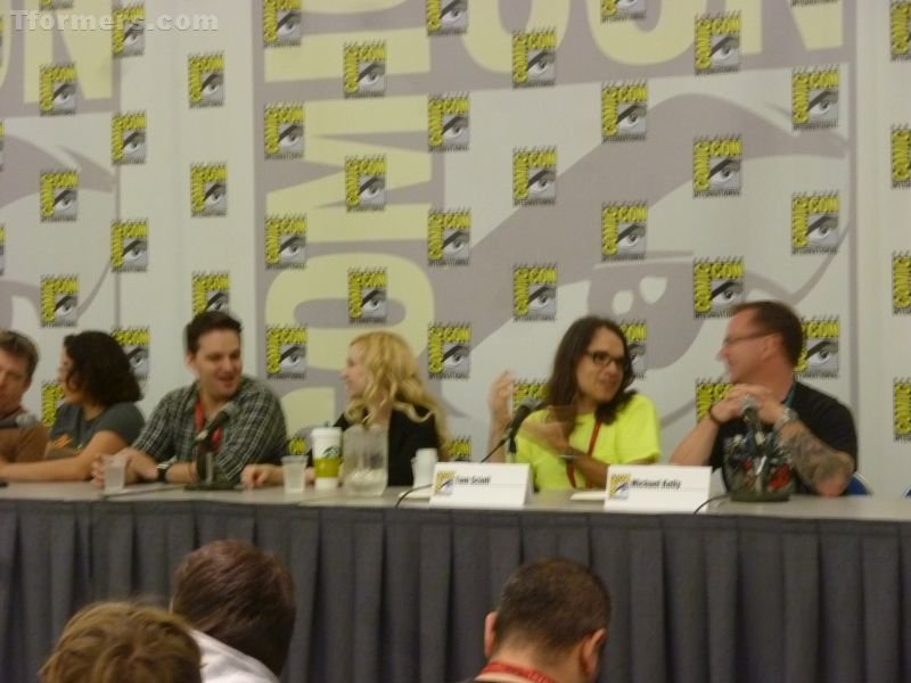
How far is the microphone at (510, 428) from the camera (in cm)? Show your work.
Edges: (528, 399), (486, 462)
Physical span parallel to the image plane ≈ 21.3 cm
Span in the image = √((528 − 486)² + (462 − 399)²) = 76 px
Focal length ≈ 2260 px
Depth = focal length × physical span ÷ span in the image = 2260 × 21.3 ÷ 76 = 633.4 cm
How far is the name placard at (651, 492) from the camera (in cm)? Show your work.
Edges: (605, 487), (711, 490)
Physical span parallel to the image plane ≈ 26.8 cm
Span in the image = √((711 − 605)² + (490 − 487)²) = 106 px
Depth = focal length × physical span ÷ span in the image = 2260 × 26.8 ÷ 106 = 571.4 cm
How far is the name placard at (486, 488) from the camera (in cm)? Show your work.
Edges: (431, 484), (531, 486)
Physical span parallel to the image plane ≈ 26.4 cm
Span in the image = √((531 − 431)² + (486 − 484)²) = 100 px
Depth = focal length × physical span ÷ span in the image = 2260 × 26.4 ÷ 100 = 596.6 cm
